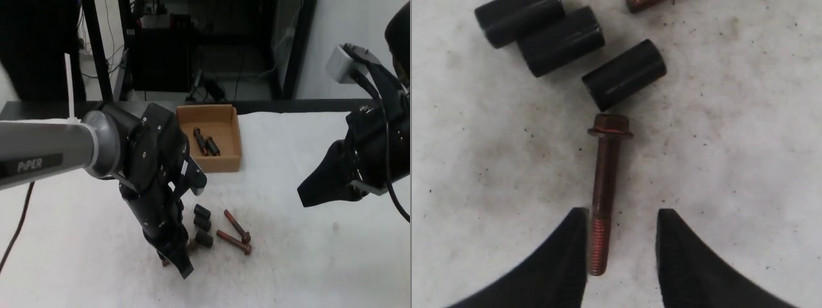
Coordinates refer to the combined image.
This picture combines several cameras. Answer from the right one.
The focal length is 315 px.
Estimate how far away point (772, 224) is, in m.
0.154
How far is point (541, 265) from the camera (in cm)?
7.6
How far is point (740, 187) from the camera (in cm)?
15.1
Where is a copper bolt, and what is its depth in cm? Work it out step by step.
Location: (605, 200)
Opposite edges: (609, 246), (610, 114)
Apparent size = √((610 - 609)² + (246 - 114)²) = 132 px
Physical size ≈ 6.2 cm
Depth = focal length · physical size / apparent size = 315 · 6.2 / 132 = 14.8 cm
